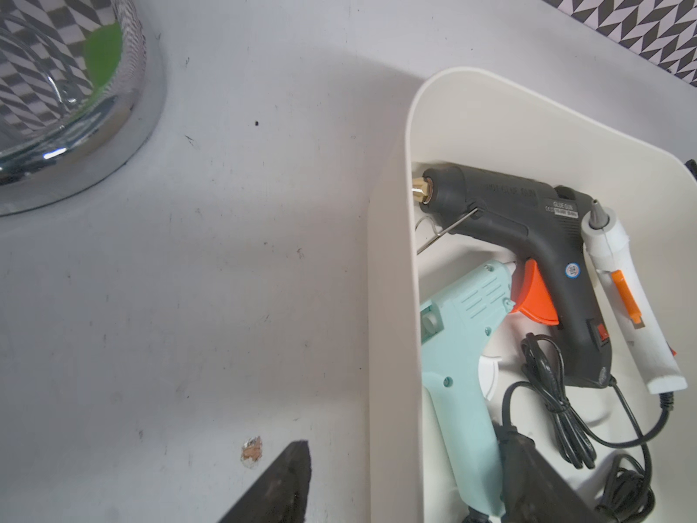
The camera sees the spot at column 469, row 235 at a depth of 18.9 centimeters.
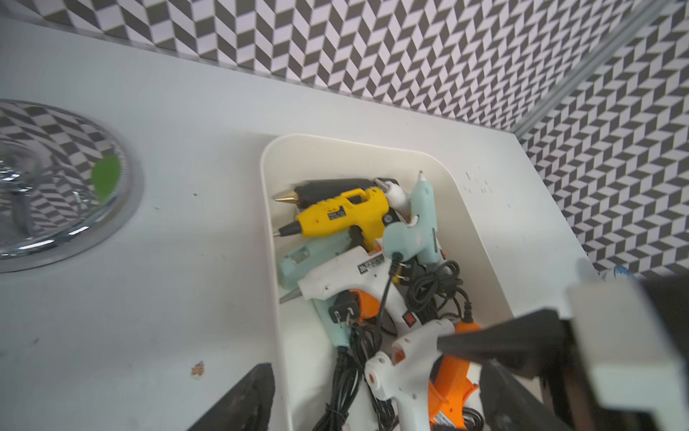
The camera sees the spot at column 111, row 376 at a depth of 18.1 centimeters.
